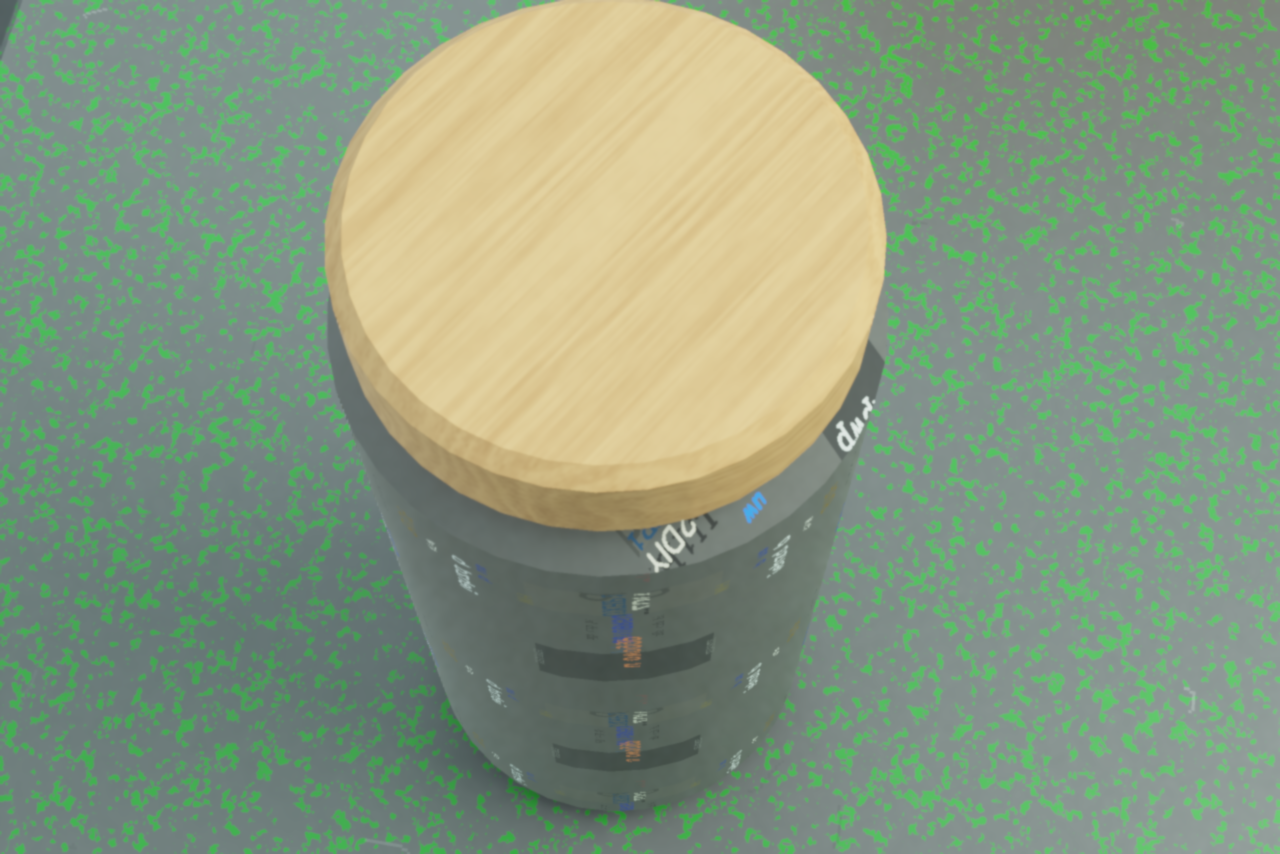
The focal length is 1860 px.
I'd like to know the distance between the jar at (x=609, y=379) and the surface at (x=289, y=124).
About 20.3cm apart.
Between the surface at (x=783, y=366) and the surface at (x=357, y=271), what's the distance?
4.4cm or so.
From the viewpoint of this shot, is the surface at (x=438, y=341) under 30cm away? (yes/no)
Yes
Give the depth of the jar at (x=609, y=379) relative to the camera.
18.1cm.
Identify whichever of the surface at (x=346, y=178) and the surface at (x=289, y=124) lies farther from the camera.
It's the surface at (x=289, y=124).
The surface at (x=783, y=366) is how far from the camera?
The camera is 18.2cm from the surface at (x=783, y=366).
